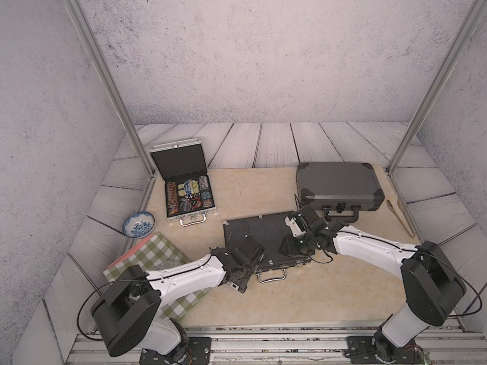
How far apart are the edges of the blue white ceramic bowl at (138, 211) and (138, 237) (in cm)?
10.2
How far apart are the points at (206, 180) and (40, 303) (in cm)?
68.2
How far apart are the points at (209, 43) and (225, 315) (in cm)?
89.1
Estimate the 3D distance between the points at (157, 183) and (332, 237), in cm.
87.5
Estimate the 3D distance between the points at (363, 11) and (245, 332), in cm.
106.4
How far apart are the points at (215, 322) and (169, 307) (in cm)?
15.8
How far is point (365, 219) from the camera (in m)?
1.046
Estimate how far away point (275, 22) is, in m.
0.801
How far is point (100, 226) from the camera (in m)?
0.883
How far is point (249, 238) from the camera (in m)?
0.685
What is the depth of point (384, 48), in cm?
86.0
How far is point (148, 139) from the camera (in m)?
1.138
